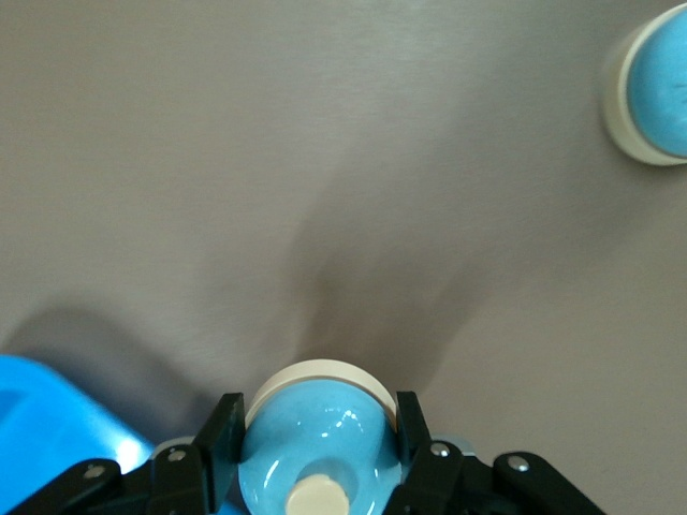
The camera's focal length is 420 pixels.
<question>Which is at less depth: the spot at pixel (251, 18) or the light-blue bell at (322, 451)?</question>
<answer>the light-blue bell at (322, 451)</answer>
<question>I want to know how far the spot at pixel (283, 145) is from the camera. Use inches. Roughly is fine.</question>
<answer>roughly 7 in</answer>
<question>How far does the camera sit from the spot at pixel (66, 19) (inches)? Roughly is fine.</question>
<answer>roughly 7 in</answer>
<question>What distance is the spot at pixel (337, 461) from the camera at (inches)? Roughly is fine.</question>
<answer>roughly 5 in</answer>
